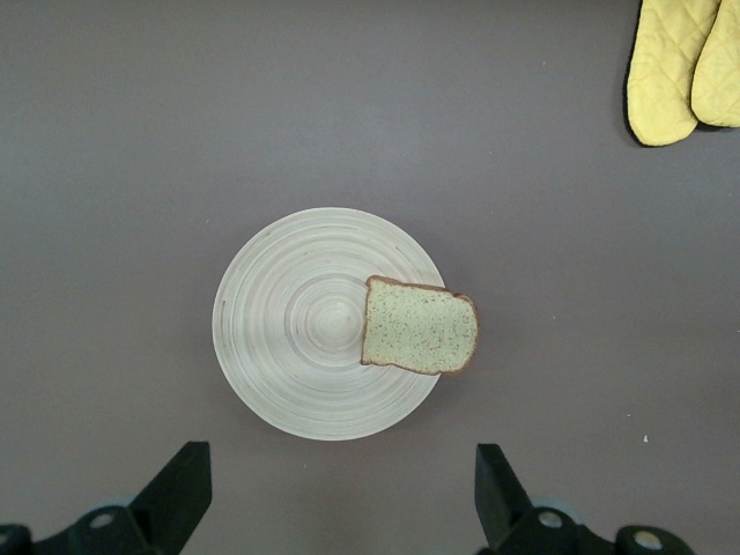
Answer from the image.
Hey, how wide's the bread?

About 139 mm, judging by the image.

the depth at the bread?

Close to 550 mm.

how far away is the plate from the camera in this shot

I'd estimate 580 mm.

